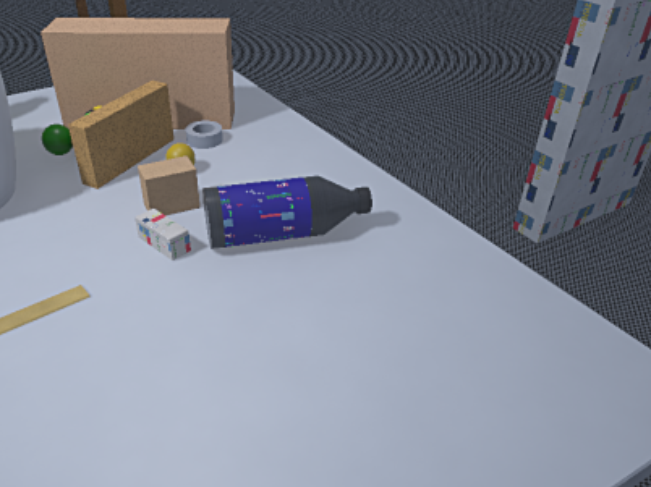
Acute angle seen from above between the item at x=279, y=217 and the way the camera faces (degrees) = 73
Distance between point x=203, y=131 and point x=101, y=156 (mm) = 183
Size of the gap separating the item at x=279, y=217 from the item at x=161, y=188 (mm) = 43
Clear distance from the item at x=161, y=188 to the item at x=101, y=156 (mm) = 75
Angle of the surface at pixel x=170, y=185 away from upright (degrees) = 0
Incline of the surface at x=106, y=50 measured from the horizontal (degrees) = 90
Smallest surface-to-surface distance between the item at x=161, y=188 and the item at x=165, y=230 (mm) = 22
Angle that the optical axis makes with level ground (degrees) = 35
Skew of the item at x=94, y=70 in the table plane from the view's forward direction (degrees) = 87
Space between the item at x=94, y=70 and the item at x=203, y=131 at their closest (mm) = 11
